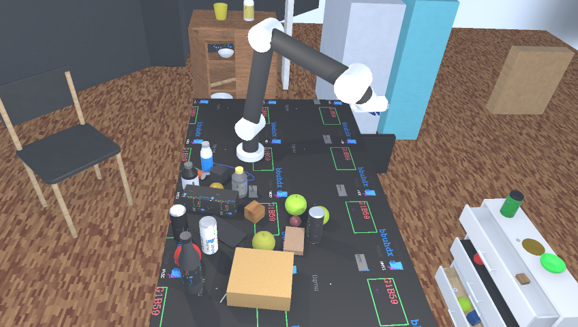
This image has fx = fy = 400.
d(the phone at pixel (228, 233), the cube at pixel (254, 212)): 0.11 m.
nearer the camera, the phone at pixel (228, 233) or the bottle at pixel (189, 265): The bottle.
the spot at pixel (238, 276) depth from viewpoint: 1.18 m.
